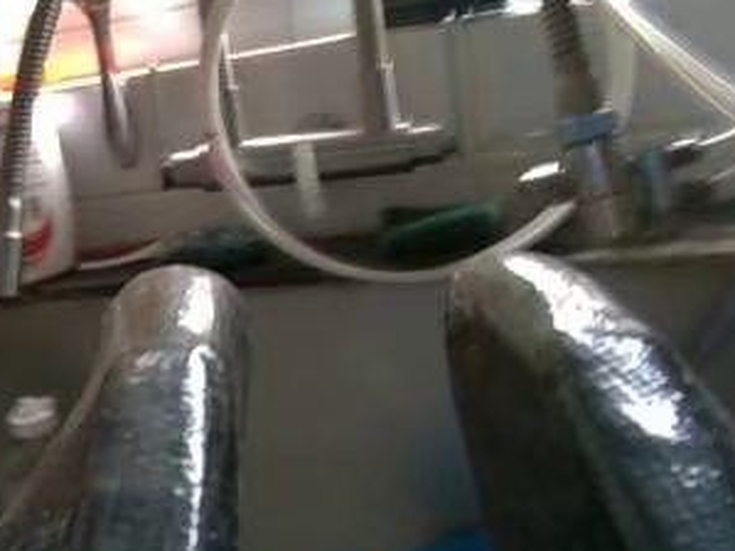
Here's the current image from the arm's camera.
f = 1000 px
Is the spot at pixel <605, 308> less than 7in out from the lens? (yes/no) Yes
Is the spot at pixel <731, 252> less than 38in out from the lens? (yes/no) Yes
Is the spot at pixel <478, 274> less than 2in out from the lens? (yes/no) No
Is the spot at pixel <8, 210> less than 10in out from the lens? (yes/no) No
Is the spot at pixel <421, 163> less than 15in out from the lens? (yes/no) No
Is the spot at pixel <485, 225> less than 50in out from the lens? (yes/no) Yes
